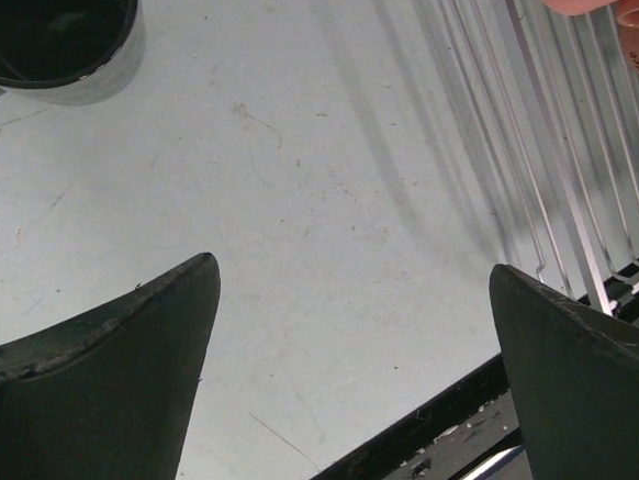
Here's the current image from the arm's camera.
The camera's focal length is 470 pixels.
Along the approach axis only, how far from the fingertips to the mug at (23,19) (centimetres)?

Roughly 17.4 cm.

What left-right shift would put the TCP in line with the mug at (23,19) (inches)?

7.3 in to the left to line up with the mug at (23,19).

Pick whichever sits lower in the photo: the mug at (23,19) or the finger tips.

In the photo, the finger tips appear lower than the mug at (23,19).

